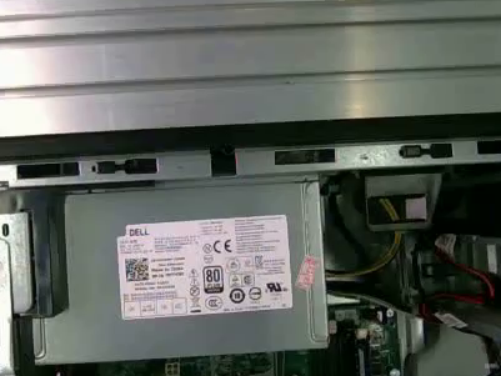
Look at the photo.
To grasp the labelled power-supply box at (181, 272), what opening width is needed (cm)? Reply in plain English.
The width across the labelled power-supply box at (181, 272) works out to 7.6cm.
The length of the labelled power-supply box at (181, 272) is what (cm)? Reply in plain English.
The longest measurement of the labelled power-supply box at (181, 272) is around 11.5cm.
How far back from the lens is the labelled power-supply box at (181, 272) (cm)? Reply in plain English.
Relative to the camera, the labelled power-supply box at (181, 272) sits at a depth of 22.3cm.
